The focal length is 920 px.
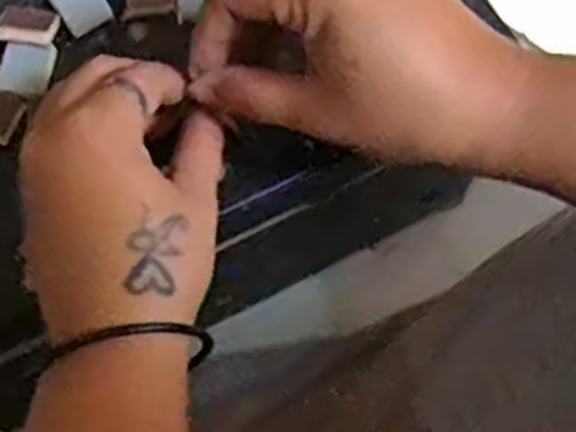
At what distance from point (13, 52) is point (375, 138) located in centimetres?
16.5

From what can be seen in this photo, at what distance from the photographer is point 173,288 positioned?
0.295 m

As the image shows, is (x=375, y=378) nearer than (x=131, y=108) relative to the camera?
No

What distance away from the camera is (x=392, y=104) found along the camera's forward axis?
0.302 metres

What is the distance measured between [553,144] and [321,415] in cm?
17.1

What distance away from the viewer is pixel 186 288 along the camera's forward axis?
0.300 metres

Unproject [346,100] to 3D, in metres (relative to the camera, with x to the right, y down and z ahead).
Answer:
(0.019, -0.038, 0.306)

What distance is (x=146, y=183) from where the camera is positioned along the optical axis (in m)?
0.301

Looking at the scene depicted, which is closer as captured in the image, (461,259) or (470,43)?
(470,43)

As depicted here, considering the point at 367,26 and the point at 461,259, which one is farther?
the point at 461,259

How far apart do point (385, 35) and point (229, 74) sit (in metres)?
0.060

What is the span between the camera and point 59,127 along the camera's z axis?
301 millimetres

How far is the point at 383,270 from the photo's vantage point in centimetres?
50.7

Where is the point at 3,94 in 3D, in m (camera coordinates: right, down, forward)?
(-0.116, -0.050, 0.374)

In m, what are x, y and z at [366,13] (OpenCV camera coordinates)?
(0.024, -0.063, 0.294)

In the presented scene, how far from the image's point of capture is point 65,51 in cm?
39.0

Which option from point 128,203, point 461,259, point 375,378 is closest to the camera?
point 128,203

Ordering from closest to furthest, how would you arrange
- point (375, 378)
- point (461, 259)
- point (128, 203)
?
1. point (128, 203)
2. point (375, 378)
3. point (461, 259)

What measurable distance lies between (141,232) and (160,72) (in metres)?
0.070

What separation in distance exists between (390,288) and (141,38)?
0.652 ft

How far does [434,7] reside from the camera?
30.0cm

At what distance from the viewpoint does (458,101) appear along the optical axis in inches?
11.77

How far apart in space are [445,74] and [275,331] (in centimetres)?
21.4
